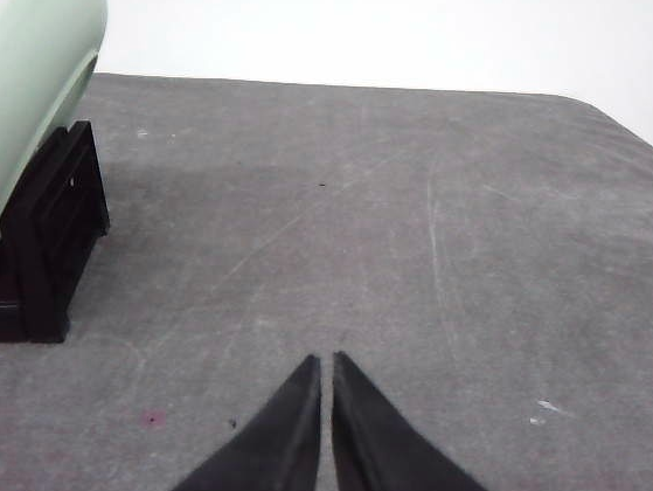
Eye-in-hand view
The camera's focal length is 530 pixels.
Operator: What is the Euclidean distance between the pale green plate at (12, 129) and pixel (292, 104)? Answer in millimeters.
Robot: Approximately 438 mm
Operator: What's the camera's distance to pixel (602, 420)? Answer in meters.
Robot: Approximately 0.263 m
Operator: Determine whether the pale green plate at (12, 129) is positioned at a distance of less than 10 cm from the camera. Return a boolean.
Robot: False
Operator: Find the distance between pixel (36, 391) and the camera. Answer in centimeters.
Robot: Approximately 25.4 cm
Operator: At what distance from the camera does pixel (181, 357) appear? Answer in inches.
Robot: Approximately 11.0 in
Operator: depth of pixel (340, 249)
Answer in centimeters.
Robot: Approximately 37.2 cm
